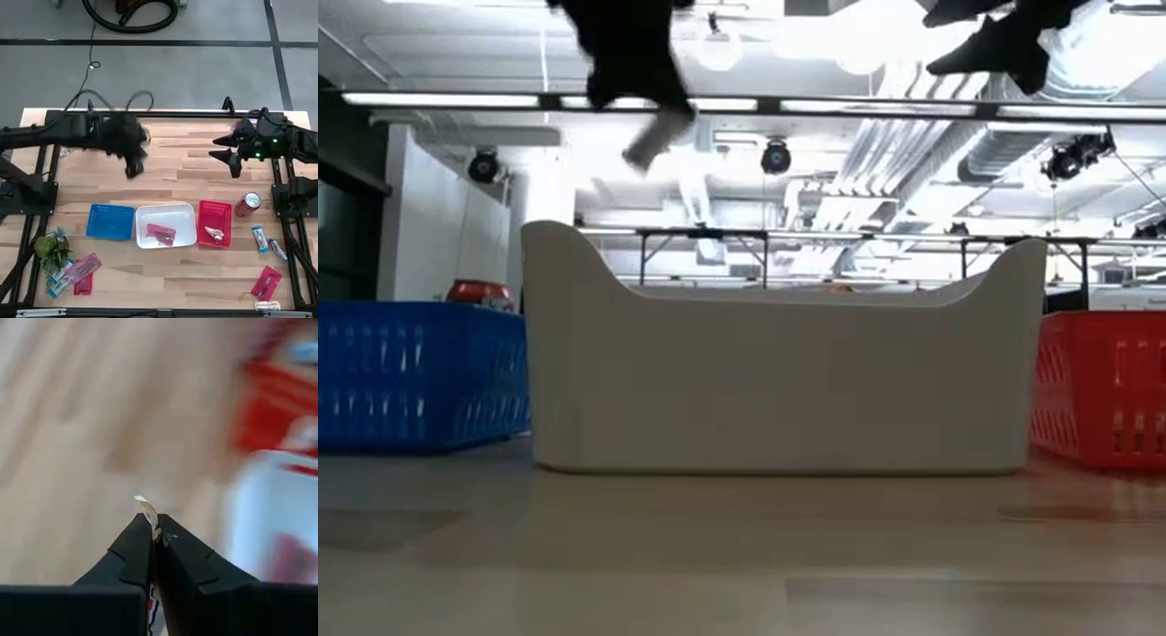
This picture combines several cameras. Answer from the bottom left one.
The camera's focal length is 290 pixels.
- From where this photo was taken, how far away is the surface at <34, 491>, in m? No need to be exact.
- 0.33 meters.
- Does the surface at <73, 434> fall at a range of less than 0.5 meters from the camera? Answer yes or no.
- Yes.
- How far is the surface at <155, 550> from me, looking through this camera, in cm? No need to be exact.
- 9 centimeters.
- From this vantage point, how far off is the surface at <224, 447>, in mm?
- 401 millimeters.
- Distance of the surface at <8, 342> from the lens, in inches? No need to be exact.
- 15 inches.
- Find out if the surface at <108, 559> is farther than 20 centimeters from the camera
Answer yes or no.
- No.
